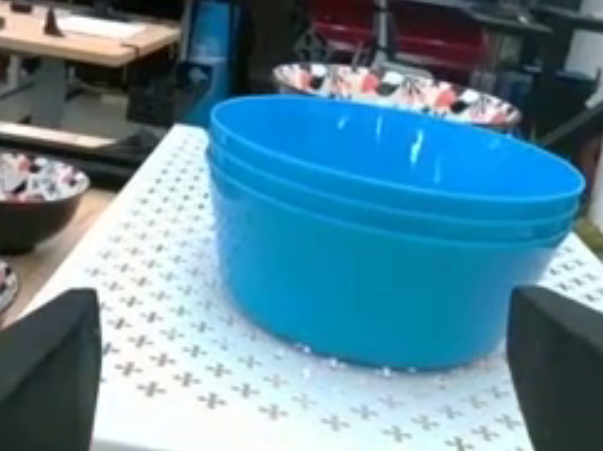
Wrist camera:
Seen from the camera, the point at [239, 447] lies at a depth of 195 mm.
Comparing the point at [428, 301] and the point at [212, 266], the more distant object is the point at [212, 266].
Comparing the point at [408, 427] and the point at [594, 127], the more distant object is the point at [594, 127].
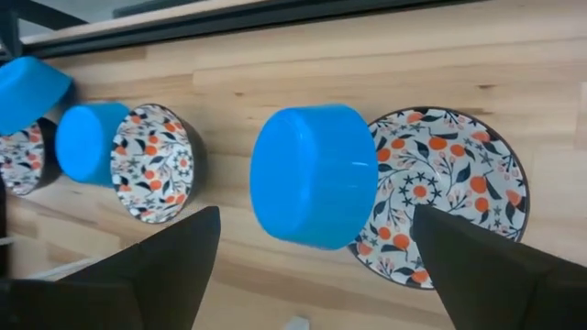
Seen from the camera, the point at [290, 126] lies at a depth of 210 mm.
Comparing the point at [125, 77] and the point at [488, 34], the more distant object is the point at [125, 77].
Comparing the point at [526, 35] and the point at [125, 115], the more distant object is the point at [125, 115].
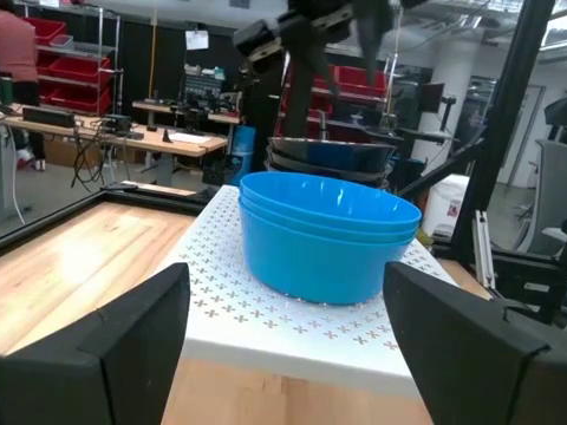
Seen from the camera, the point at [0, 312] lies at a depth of 375 mm.
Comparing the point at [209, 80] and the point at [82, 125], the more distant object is the point at [209, 80].
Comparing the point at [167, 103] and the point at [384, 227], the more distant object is the point at [167, 103].
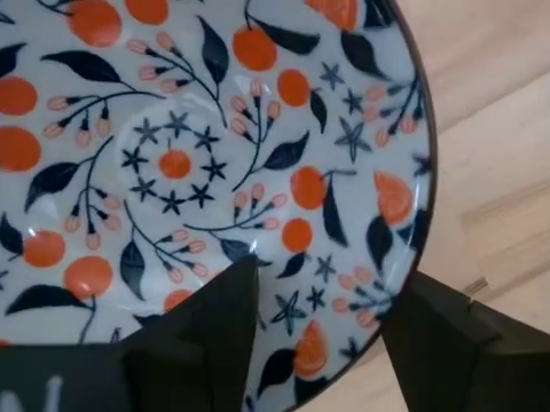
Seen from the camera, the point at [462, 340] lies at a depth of 61 mm.
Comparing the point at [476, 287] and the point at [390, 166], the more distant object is the point at [476, 287].
